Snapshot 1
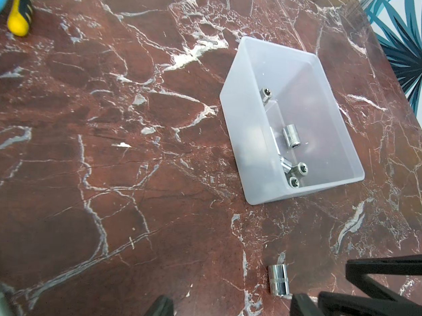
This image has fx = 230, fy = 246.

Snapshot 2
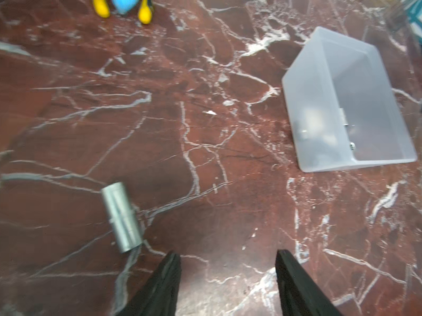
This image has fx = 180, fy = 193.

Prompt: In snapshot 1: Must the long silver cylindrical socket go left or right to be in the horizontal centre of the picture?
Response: Left.

